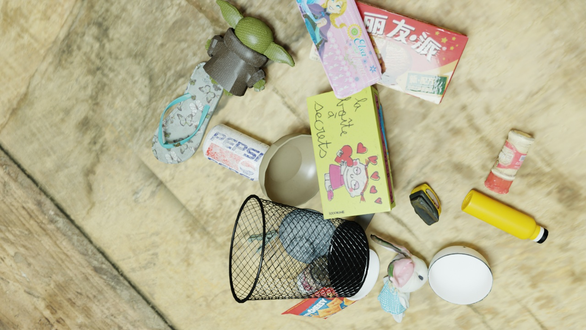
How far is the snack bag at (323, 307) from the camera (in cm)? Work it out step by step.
Endpoints: (282, 314), (355, 301)
Actual size ~ 16.1 cm
Size in the image = sqrt((355 - 282)**2 + (314 - 301)**2) = 74 px
Focal length ~ 420 px
Depth = focal length * actual size / size in the image = 420 * 16.1 / 74 = 91.4 cm
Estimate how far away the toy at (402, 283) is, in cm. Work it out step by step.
Endpoints: (388, 241), (398, 322)
Actual size ~ 16.2 cm
Size in the image = sqrt((398 - 388)**2 + (322 - 241)**2) = 82 px
Depth = focal length * actual size / size in the image = 420 * 16.2 / 82 = 83.0 cm
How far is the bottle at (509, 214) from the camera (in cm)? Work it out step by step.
Endpoints: (464, 199), (546, 238)
Actual size ~ 16.4 cm
Size in the image = sqrt((546 - 464)**2 + (238 - 199)**2) = 91 px
Depth = focal length * actual size / size in the image = 420 * 16.4 / 91 = 75.7 cm
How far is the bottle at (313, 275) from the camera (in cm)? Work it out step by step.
Endpoints: (296, 284), (328, 269)
Actual size ~ 7.6 cm
Size in the image = sqrt((328 - 296)**2 + (284 - 269)**2) = 35 px
Depth = focal length * actual size / size in the image = 420 * 7.6 / 35 = 91.2 cm
